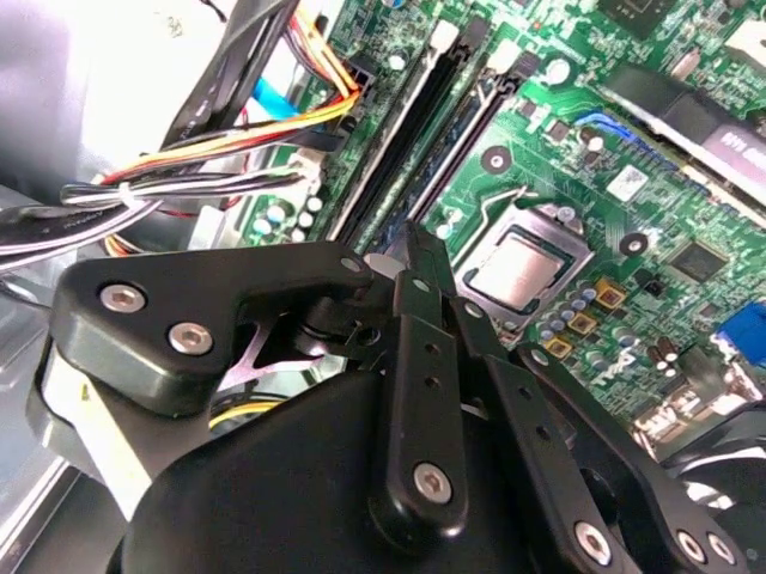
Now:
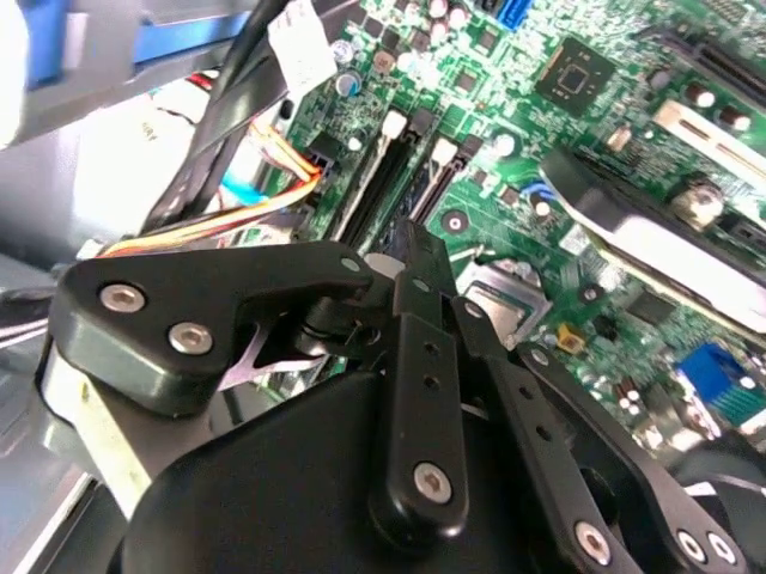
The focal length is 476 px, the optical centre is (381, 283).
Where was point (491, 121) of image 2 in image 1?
[545, 43]
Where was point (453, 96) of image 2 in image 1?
[506, 12]
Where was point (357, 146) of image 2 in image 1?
[399, 65]
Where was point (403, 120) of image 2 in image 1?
[456, 30]
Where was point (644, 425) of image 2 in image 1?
[678, 391]
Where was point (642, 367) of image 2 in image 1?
[681, 328]
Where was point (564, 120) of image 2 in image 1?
[626, 44]
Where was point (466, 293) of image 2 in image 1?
[503, 240]
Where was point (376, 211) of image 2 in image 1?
[413, 144]
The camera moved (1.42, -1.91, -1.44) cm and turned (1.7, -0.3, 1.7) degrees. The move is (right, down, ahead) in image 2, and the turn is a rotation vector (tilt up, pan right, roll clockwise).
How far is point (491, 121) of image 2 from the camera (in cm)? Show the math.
Match in image 1: (545, 43)
Lens distortion: small
Without the rotation = (545, 43) rotated by (-1.7, 0.3, -1.7) degrees = (538, 55)
Parallax in y = 55 - 121 = -66 px
Pixels from centre = 55 - 283 = -228 px
Depth = (focal length · move down - pixels from centre · move ahead) / parallax = (476 · (-1.91) - (-228) · (-1.44)) / (-66) = (-909.16 - 328.32) / (-66) = -1237.48 / (-66) = 18.7 cm
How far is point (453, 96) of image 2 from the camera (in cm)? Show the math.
Match in image 1: (506, 12)
Lens distortion: small
Without the rotation = (506, 12) rotated by (-1.7, 0.3, -1.7) degrees = (499, 27)
Parallax in y = 27 - 96 = -69 px
Pixels from centre = 27 - 283 = -256 px
Depth = (focal length · move down - pixels from centre · move ahead) / parallax = (476 · (-1.91) - (-256) · (-1.44)) / (-69) = (-909.16 - 368.64) / (-69) = -1277.8 / (-69) = 18.5 cm
